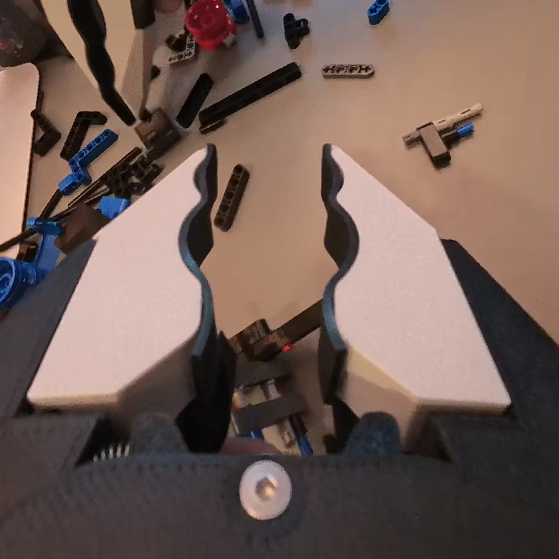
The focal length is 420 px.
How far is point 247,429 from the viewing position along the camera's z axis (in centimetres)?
16.6

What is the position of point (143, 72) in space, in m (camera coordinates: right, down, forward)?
(-0.077, -0.117, 0.219)

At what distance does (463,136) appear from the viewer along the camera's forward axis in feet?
0.67

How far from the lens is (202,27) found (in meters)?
0.26

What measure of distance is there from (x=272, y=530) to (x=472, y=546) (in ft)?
0.07

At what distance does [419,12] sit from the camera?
0.23 metres

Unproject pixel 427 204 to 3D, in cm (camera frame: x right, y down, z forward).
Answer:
(7.3, -3.8, 20.6)

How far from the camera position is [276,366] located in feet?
0.66

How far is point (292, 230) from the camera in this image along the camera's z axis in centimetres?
22.8

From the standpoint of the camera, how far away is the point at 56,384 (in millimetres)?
68

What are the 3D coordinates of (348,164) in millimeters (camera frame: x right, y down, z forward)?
(20, -33, 117)

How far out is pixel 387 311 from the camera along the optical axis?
79 millimetres

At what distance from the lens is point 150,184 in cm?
26.5
